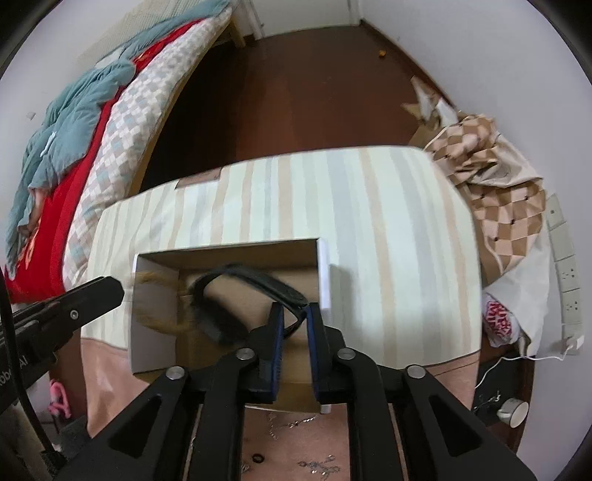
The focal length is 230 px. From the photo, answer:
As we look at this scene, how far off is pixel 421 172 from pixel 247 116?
998mm

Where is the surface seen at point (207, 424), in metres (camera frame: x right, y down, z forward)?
(-0.023, 0.046, 0.045)

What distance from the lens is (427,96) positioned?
1.660 ft

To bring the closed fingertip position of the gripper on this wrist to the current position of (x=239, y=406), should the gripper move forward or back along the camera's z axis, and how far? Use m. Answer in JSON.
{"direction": "back", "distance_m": 0.072}

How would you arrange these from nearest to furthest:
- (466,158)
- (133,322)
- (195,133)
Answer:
1. (133,322)
2. (466,158)
3. (195,133)

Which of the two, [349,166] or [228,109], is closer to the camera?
[349,166]

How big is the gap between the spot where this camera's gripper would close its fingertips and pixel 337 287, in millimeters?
92

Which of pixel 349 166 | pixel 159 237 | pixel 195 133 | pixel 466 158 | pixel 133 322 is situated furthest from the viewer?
pixel 195 133

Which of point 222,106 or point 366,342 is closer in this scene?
point 366,342

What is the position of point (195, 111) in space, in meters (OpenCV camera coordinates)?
(-0.586, -0.834, 1.075)

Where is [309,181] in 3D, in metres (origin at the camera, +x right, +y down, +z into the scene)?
(0.017, -0.079, 0.250)

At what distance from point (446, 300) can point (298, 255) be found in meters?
0.152

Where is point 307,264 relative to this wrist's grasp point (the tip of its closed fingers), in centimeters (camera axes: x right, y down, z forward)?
(1.1, -2.5, 8.2)

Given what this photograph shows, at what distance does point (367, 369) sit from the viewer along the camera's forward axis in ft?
0.225

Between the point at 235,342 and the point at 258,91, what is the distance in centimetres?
126.5

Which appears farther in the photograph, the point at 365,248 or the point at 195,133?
the point at 195,133

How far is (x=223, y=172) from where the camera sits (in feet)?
0.918

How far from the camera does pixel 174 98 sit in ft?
1.797

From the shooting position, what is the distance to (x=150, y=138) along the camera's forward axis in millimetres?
452

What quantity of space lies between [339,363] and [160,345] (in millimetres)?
211

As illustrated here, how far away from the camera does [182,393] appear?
56 millimetres

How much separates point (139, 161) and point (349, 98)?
3.044 ft

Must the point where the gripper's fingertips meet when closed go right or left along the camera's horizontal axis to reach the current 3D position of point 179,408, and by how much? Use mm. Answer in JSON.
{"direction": "left", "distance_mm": 36}

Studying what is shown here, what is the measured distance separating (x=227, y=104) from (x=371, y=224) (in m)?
1.211

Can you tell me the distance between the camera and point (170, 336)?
0.217 m

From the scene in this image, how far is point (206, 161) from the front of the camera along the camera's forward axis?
910 mm

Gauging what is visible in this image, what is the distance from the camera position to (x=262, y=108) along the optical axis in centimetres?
95.5
